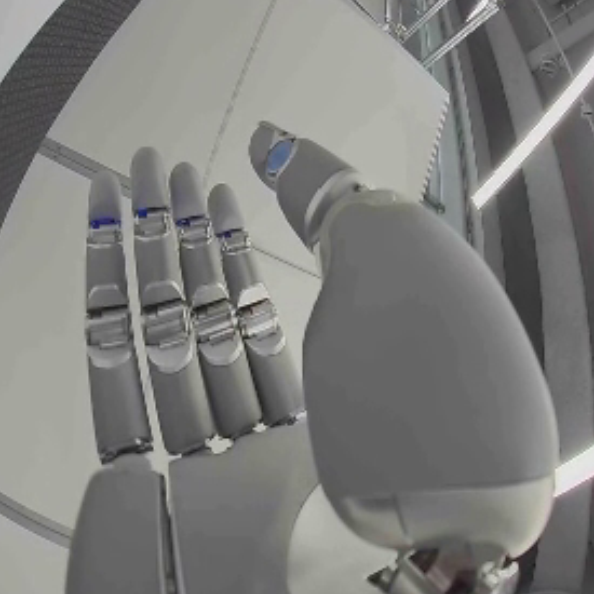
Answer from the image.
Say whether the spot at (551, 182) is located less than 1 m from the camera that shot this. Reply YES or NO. NO
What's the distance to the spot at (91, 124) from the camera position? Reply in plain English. Close to 0.72 m.
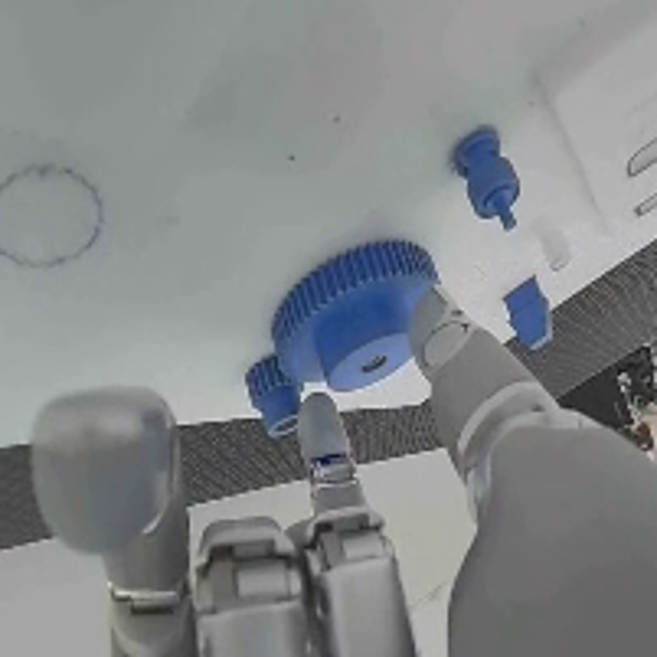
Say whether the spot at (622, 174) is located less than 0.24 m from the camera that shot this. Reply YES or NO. YES
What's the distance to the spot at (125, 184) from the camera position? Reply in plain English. Close to 0.09 m.
